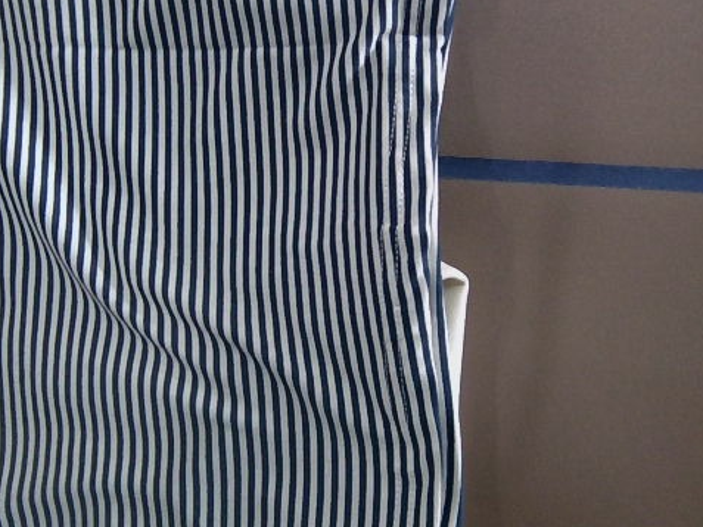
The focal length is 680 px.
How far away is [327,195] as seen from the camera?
0.300m

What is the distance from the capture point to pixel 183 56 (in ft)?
1.031

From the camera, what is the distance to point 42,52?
0.321 metres

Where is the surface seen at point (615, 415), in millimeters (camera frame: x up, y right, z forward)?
(-65, 112, 295)

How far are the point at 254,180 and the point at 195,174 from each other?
0.093 ft

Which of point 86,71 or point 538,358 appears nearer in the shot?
point 538,358

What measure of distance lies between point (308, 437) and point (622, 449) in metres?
0.134

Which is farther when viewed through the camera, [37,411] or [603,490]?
[37,411]

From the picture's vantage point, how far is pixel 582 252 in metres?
0.296

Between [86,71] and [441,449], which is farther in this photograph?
[86,71]

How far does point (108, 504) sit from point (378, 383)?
13.9cm

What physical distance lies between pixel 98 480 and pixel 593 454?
0.221 m

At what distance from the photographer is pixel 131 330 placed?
1.025ft

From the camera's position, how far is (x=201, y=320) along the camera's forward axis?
0.308 meters

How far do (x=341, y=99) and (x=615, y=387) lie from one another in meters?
0.172

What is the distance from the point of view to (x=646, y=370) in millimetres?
293

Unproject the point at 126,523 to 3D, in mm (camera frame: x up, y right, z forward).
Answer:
(-120, -104, 315)

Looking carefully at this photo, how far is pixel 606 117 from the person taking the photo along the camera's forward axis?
295mm

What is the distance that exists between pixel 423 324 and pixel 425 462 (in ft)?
0.197

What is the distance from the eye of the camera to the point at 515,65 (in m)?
0.299

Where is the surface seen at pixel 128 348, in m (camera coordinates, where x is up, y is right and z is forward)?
(-0.039, -0.102, 0.313)
